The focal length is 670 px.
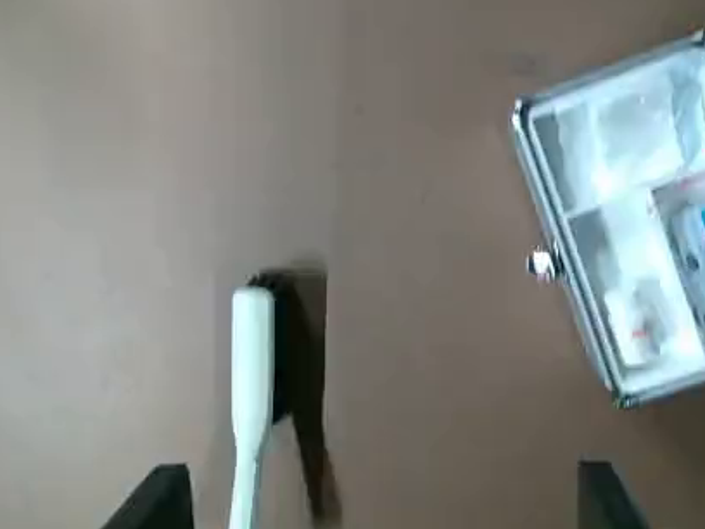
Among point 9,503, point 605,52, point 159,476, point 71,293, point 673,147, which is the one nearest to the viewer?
point 159,476

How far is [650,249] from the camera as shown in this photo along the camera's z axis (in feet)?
1.661

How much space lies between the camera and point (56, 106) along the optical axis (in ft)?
2.212

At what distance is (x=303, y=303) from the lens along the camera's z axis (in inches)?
25.87

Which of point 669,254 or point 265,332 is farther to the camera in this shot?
point 265,332

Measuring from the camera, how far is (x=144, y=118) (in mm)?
659

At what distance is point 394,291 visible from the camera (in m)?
0.639

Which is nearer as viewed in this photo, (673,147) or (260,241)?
(673,147)

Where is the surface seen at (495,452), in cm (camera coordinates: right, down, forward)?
(13.8, 18.1, 64.4)

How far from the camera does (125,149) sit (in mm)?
667

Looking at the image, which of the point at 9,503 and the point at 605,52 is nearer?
the point at 605,52

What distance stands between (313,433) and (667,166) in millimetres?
413

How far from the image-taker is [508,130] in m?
0.596

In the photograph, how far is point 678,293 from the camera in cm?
50.6

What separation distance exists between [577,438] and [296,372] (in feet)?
0.915

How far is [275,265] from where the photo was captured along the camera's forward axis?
657 mm

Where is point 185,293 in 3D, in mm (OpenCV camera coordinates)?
(-161, 27, 678)

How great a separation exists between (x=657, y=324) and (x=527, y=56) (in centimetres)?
26.1

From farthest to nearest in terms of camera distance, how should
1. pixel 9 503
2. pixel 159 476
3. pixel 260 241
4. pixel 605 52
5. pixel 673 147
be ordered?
pixel 9 503
pixel 260 241
pixel 605 52
pixel 673 147
pixel 159 476

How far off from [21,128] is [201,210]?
196mm

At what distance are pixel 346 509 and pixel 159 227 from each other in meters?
0.333

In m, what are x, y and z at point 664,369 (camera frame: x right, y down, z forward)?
(0.247, 0.083, 0.509)

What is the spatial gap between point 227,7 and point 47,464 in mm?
496
